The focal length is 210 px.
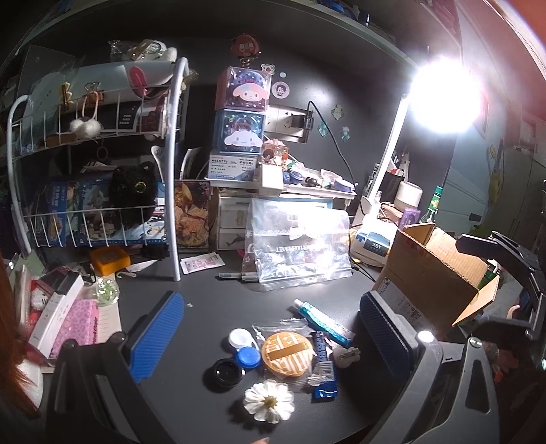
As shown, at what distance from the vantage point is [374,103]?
21.62 inches

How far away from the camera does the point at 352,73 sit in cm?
48.5

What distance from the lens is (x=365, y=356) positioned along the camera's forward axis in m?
0.26

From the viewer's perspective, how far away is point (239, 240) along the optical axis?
18.06 inches

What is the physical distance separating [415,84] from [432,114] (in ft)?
0.32

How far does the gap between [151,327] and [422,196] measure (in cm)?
80.9

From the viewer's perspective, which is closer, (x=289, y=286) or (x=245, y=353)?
(x=245, y=353)

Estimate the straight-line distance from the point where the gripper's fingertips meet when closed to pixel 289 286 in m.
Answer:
0.27

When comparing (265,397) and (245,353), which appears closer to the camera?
(265,397)

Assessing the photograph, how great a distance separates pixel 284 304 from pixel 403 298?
200 millimetres

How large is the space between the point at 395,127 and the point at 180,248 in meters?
0.60

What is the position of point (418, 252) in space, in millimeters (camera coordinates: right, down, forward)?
(194, 29, 227)

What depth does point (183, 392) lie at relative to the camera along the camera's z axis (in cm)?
17.9

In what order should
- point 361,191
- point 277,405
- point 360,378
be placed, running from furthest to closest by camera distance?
point 361,191, point 360,378, point 277,405

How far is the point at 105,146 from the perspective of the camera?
292 millimetres

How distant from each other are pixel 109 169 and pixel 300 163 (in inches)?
18.67

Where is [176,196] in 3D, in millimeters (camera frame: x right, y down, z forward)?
(-185, -66, 370)

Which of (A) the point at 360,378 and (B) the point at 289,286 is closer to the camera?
(A) the point at 360,378

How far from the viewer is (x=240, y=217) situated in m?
0.43

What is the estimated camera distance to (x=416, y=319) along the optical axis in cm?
23.6

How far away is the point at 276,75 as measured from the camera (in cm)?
44.3

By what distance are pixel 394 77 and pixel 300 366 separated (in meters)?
0.80

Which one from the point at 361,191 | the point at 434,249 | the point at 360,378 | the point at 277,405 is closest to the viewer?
the point at 277,405

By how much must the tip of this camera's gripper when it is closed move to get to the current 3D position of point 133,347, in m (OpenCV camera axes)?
(-0.054, 0.011, -0.071)

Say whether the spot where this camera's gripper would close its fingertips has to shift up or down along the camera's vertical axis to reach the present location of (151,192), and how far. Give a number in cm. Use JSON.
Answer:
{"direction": "up", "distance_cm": 9.4}

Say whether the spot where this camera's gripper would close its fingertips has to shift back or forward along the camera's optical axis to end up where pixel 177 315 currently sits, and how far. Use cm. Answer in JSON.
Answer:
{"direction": "back", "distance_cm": 3.0}

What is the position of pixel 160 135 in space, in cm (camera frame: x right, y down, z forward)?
(-14.1, -12.1, 21.8)
